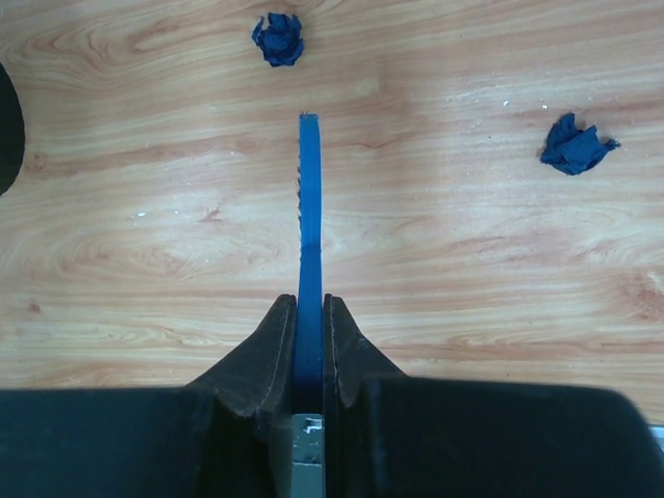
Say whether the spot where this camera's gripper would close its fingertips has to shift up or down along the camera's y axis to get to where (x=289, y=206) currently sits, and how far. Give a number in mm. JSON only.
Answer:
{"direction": "up", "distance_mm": 54}

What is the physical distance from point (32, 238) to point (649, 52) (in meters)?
0.566

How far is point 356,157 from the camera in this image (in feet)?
1.185

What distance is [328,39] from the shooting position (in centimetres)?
33.8

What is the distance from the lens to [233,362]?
85 mm

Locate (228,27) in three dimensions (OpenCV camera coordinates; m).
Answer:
(-0.083, -0.178, 0.350)

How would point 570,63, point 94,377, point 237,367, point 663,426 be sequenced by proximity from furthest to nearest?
point 94,377 → point 663,426 → point 570,63 → point 237,367

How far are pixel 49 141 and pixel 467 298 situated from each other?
417mm

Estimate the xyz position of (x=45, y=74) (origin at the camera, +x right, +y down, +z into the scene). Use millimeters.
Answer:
(-268, -163, 396)

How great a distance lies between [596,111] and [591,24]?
57 millimetres

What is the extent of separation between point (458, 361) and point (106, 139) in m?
0.379

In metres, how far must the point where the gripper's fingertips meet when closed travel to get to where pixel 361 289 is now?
0.250

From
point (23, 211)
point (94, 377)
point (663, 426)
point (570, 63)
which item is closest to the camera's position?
point (570, 63)

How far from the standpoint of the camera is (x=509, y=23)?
12.24 inches

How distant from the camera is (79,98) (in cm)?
39.6

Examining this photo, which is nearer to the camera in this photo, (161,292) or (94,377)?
(161,292)

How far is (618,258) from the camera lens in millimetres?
343

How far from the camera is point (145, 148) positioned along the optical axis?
398 millimetres

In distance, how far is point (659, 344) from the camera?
0.356m

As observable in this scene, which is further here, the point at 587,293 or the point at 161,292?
the point at 161,292

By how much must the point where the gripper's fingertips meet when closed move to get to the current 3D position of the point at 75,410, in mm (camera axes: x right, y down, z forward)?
(-5, -5, -117)

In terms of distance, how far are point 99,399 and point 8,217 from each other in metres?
0.540

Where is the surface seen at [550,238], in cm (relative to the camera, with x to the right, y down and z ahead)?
(16.7, -0.8, 34.9)

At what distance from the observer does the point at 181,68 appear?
36.8cm

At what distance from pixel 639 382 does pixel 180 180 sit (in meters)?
0.423

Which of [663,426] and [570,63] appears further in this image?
[663,426]

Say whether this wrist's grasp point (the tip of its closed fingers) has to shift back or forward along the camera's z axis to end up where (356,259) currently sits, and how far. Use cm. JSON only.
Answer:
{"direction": "forward", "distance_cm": 23.9}
